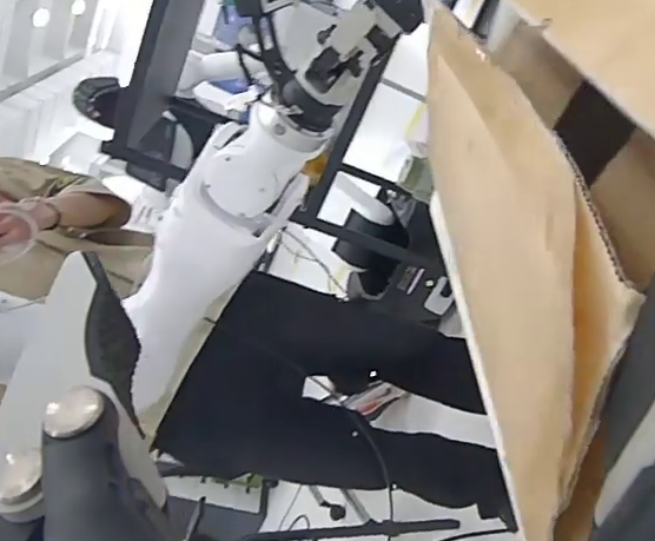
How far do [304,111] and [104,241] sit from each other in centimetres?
69.1

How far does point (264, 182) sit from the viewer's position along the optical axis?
0.585 meters

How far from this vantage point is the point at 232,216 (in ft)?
2.023

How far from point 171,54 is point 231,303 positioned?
1.454 ft

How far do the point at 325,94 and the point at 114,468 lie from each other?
17.87 inches

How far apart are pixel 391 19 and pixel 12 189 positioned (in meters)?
0.828

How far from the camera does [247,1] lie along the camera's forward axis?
499 millimetres

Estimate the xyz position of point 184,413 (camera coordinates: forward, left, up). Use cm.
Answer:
(101.3, 23.4, -23.4)

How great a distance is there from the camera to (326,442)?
1.052 meters

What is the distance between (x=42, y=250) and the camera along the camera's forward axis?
100.0cm

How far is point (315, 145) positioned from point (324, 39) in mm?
117

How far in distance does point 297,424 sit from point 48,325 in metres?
0.970

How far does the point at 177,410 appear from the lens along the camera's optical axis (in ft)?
3.319

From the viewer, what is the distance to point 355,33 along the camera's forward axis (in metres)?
0.474

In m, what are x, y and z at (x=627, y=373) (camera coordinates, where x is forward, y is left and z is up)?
(0.092, -0.049, -0.018)

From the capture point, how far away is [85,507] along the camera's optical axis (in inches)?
3.03

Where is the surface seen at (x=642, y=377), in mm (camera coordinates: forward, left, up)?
(85, -48, -17)

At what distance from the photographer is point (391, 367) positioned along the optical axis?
1.128 m
